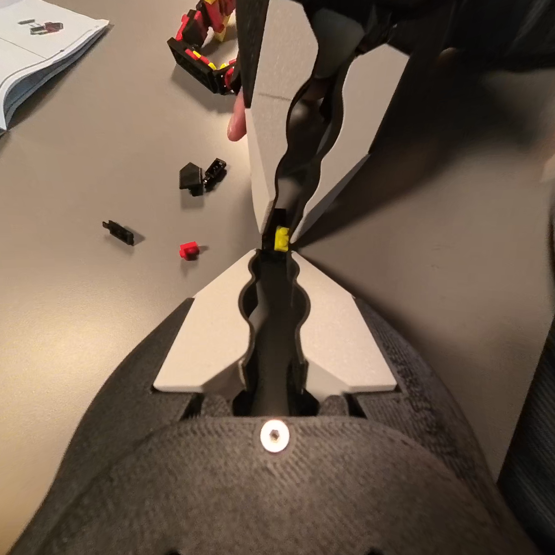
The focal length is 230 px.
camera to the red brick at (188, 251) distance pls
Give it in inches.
about 5.8 in
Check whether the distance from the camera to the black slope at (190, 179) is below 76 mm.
no
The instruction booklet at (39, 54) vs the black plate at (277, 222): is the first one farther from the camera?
yes
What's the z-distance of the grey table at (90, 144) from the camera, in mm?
about 173 mm
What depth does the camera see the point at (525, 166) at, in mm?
about 184 mm
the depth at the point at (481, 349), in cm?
about 14.3 cm
